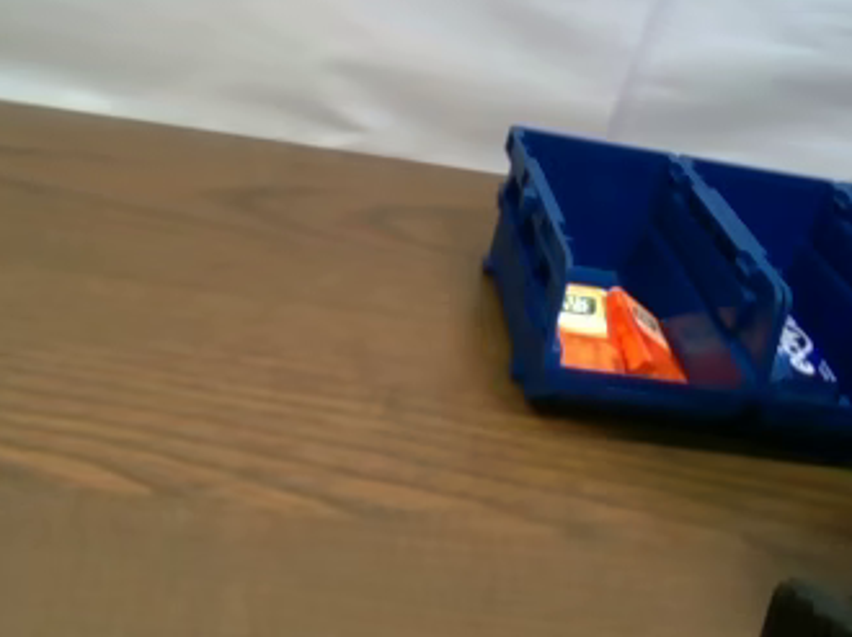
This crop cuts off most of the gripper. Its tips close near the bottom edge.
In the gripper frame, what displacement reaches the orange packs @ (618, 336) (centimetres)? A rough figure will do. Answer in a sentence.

In the end effector's own frame, reaching the orange packs @ (618, 336) takes a move of 11 centimetres right, 11 centimetres down and 29 centimetres forward.

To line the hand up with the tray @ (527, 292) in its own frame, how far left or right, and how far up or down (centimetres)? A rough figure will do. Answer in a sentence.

To center the tray @ (527, 292) on the tool axis, the gripper moves 7 centimetres right and 9 centimetres down.

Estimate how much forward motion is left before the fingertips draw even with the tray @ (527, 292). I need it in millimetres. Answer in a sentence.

The approach depth from the fingertips to the tray @ (527, 292) is about 299 millimetres.

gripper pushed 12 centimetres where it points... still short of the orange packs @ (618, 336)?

yes

